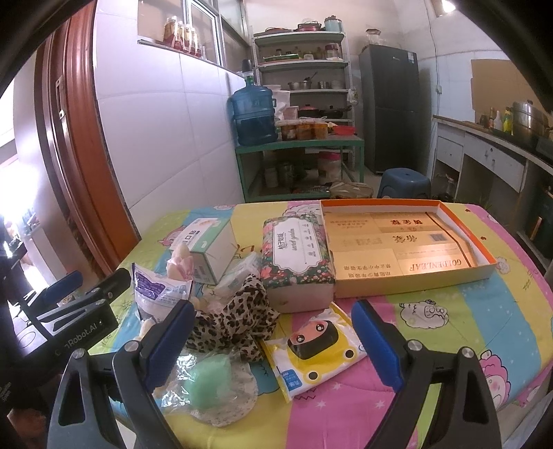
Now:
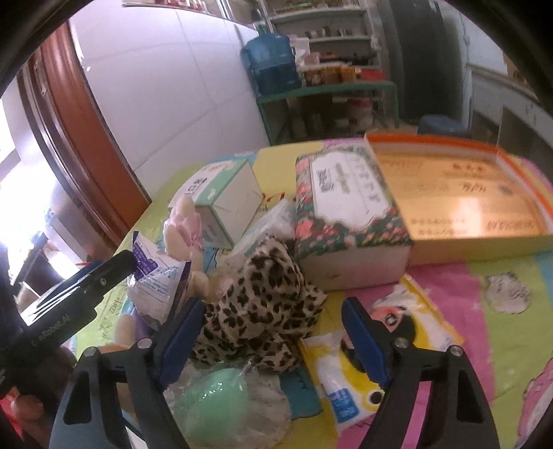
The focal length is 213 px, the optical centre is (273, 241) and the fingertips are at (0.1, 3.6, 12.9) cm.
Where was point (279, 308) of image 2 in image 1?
[254, 317]
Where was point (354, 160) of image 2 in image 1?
[304, 226]
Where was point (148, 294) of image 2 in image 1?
[164, 307]
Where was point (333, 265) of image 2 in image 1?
[283, 295]
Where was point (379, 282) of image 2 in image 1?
[314, 308]
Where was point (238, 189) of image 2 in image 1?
[222, 242]
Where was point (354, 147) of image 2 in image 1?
[307, 215]
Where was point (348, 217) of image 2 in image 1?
[293, 266]
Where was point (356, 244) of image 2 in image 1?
[297, 282]
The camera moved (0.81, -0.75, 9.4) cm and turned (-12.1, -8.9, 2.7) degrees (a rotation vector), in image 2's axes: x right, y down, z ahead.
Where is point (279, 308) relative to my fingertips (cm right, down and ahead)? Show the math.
Same point in image 1: (254, 317)
Lens distortion: too large to triangulate
Estimated depth ≈ 11.3 cm
Right of the camera = (x − centre x) × depth / focal length = (279 − 273) × 11.3 / 213 = 0.3 cm
Down from the camera = (y − centre y) × depth / focal length = (308 − 241) × 11.3 / 213 = 3.6 cm
From the fingertips = (right, down, depth) − fingertips = (0.3, 3.6, 11.3) − (0.1, 3.6, 12.9) = (0.2, 0.0, -1.6) cm
If I closed now, would that point be between the fingertips? yes
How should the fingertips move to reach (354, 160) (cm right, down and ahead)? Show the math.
Same point in image 1: (304, 226)
Lens distortion: too large to triangulate
Estimated depth ≈ 18.9 cm
Right of the camera ≈ 8.0 cm
Down from the camera ≈ -8.0 cm
From the fingertips = (right, down, depth) − fingertips = (8.0, -8.0, 18.9) − (0.1, 3.6, 12.9) = (7.9, -11.6, 6.0) cm
If I closed now, would that point be between the fingertips? no
